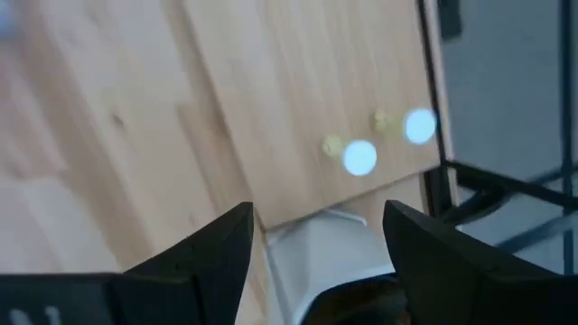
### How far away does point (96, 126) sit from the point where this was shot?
27.3 centimeters

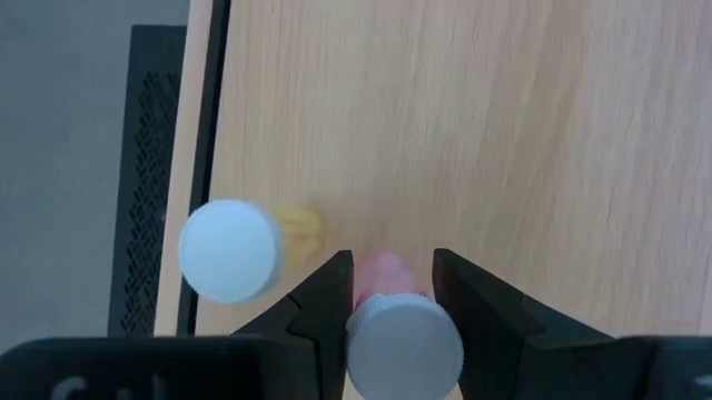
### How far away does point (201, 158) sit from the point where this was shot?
18.0 centimeters

